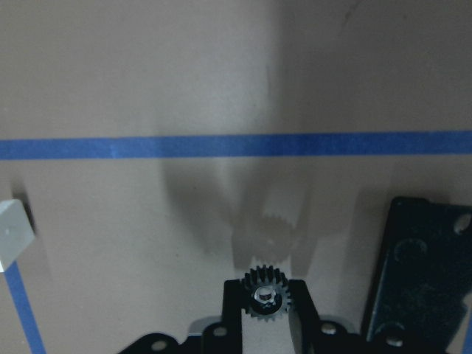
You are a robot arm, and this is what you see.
Input: alignment move for the gear? Roughly is fine. Reply in plain English.
Output: Needs 0 mm to the right and 12 mm up to point at the gear.
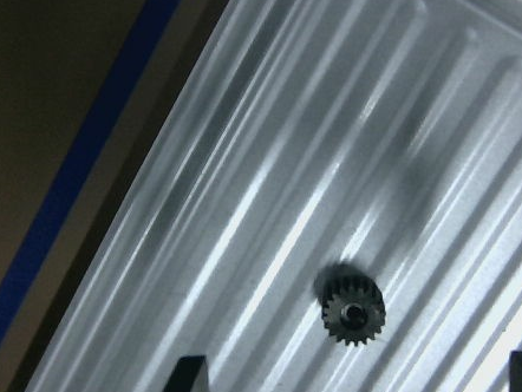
Input: alignment move for the ribbed metal tray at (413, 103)? Roughly is fine. Reply in plain English.
Output: Needs 22 mm to the right and 78 mm up to point at the ribbed metal tray.
